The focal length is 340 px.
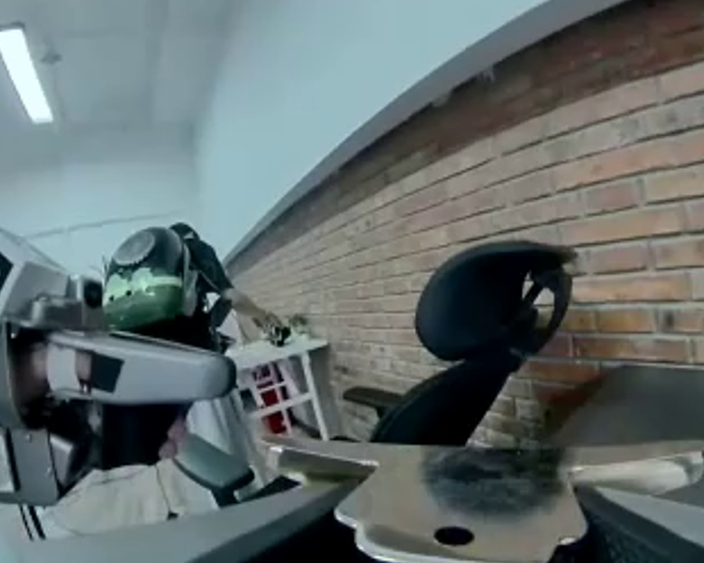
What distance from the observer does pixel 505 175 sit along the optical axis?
2.276 ft

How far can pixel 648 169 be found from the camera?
1.401 ft

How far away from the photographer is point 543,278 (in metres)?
0.405

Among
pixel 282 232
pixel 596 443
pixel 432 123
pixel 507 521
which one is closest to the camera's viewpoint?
pixel 507 521

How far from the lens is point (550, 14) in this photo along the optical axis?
45.4 cm

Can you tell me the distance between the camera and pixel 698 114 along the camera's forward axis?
34.0 centimetres

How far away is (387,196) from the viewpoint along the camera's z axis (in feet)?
3.552

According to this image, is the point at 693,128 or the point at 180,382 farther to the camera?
the point at 693,128

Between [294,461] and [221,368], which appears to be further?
[221,368]

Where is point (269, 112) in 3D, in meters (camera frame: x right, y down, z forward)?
(-0.397, -0.755, 1.569)

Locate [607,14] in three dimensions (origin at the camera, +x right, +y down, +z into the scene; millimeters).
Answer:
(408, -509, 436)

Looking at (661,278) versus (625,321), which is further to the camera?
(625,321)

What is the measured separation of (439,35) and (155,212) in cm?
352.9

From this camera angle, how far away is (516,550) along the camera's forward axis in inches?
2.29

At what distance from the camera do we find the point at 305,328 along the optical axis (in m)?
1.819

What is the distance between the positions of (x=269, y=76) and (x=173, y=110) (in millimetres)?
2428

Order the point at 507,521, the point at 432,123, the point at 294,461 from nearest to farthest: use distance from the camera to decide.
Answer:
1. the point at 507,521
2. the point at 294,461
3. the point at 432,123

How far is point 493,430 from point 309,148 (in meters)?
1.086

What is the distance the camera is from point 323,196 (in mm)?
1463

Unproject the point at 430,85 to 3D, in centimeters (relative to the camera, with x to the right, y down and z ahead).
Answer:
(15.1, -44.2, 72.1)

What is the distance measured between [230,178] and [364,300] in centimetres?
154.5

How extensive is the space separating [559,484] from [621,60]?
2.290 feet

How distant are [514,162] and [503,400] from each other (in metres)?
0.578
